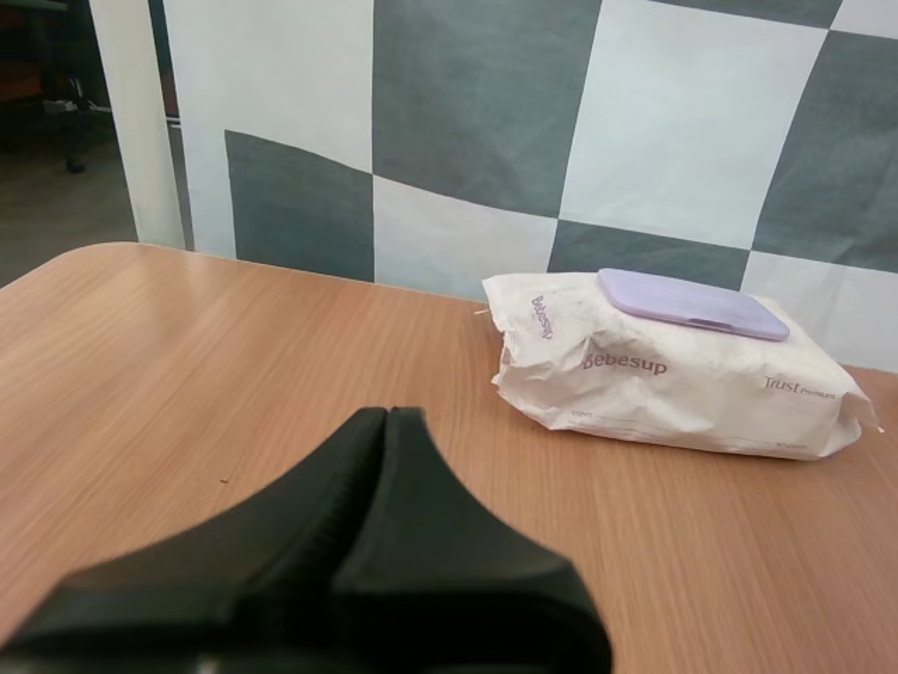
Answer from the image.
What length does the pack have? about 200 mm
